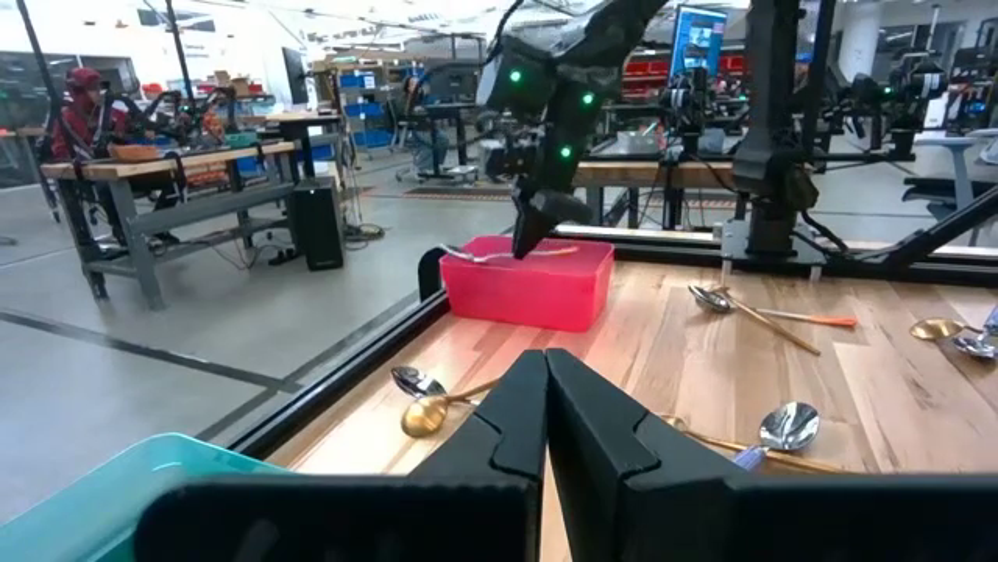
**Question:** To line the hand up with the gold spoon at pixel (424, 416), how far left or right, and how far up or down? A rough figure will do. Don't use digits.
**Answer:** left seven centimetres, then down eighteen centimetres

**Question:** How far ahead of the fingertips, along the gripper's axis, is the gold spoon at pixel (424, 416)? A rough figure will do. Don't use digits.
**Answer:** twenty-five centimetres

